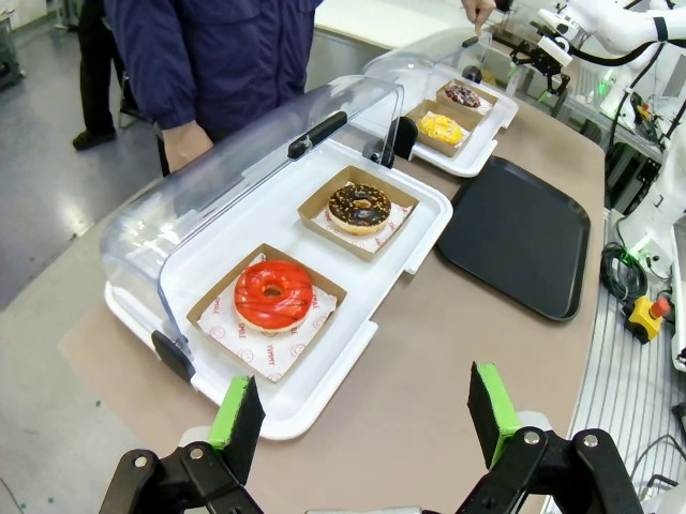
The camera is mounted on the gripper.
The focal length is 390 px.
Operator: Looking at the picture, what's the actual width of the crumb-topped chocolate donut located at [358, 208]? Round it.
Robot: 9 cm
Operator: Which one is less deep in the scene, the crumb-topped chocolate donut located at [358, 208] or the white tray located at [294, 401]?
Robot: The white tray
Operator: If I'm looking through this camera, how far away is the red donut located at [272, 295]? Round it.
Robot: 45 cm
